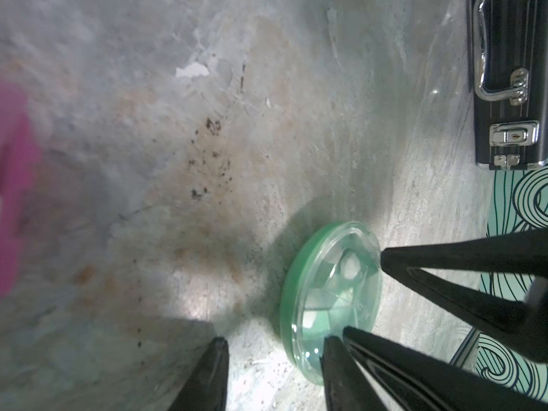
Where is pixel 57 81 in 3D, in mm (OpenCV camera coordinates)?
(-56, -30, 63)

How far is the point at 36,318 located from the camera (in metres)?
0.064

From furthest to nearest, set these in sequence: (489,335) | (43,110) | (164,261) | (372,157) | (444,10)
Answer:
(444,10) > (372,157) > (489,335) > (164,261) > (43,110)

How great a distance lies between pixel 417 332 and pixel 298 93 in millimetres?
263

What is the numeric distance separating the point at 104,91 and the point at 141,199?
1.21 inches

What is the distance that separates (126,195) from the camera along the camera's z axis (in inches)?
2.95

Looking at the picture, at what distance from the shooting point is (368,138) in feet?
0.520

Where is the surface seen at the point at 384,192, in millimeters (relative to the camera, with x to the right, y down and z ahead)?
(82, -9, 179)

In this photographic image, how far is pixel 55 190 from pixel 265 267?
7.9 cm

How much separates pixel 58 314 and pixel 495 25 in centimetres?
37.7

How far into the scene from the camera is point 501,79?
0.829 feet

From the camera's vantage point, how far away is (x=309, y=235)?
0.425ft

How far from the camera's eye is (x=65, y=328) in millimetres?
68

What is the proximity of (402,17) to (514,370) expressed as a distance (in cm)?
66.1

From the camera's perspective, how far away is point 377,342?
0.328ft

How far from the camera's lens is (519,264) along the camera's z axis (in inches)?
3.78

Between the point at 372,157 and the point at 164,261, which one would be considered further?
the point at 372,157

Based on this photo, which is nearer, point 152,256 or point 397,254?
point 152,256

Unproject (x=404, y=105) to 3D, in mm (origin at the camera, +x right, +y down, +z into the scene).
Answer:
(101, -72, 186)

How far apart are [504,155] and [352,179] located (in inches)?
10.71

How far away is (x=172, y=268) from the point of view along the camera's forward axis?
3.38 inches

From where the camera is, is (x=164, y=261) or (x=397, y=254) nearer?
(x=164, y=261)

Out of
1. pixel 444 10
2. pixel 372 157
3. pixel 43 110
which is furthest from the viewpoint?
pixel 444 10
